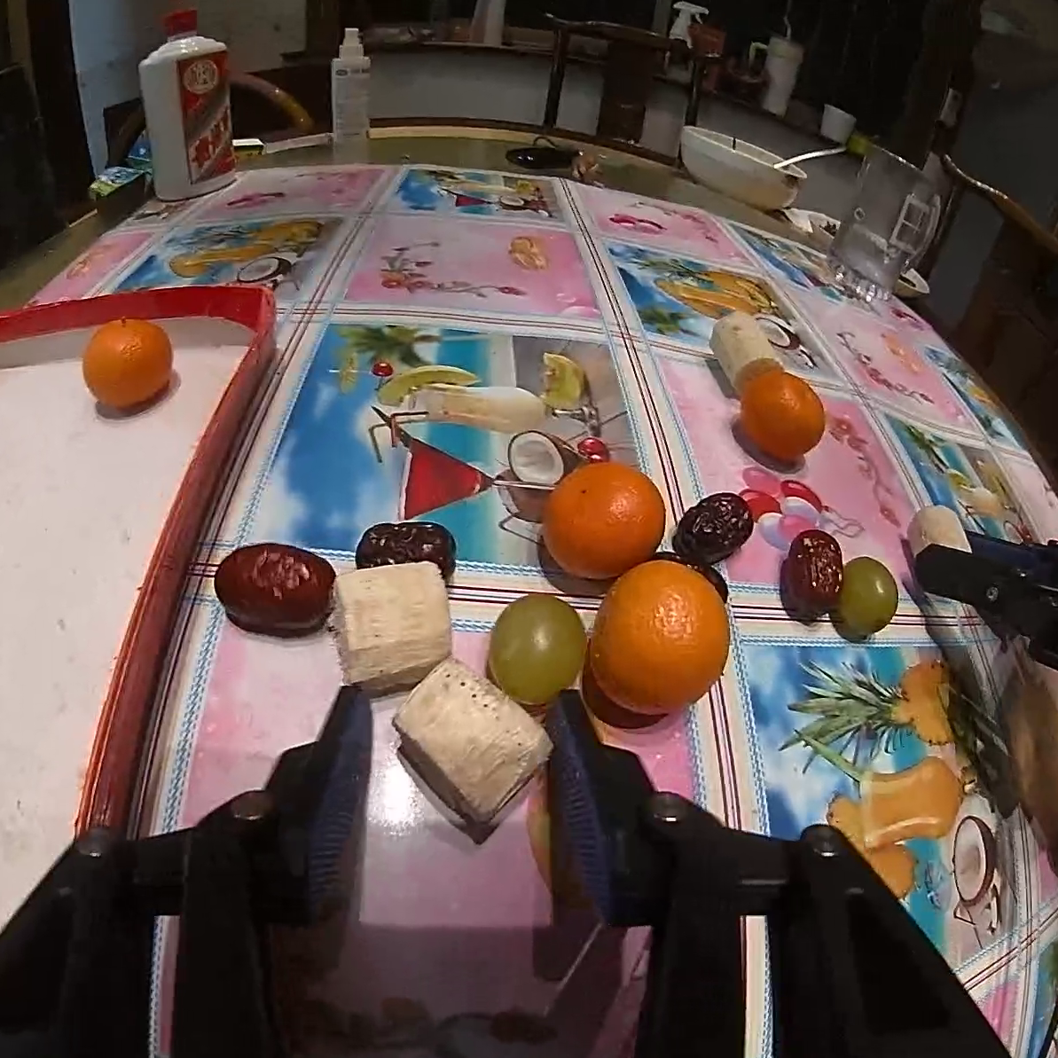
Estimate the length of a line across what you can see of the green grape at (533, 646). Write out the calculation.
Real size ~ 2.3 cm
Opposite edges: (497, 618), (576, 680)
Size in the image = sqrt((576 - 497)**2 + (680 - 618)**2) = 100 px
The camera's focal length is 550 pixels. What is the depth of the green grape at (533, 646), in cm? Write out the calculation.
Distance from the camera = focal length * real size / size in the image = 550 * 2.3 / 100 = 12.7 cm
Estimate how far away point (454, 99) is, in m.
1.062
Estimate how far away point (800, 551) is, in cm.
15.2
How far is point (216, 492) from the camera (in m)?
0.164
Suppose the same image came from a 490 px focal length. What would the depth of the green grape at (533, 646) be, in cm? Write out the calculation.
Distance from the camera = focal length * real size / size in the image = 490 * 2.3 / 100 = 11.3 cm
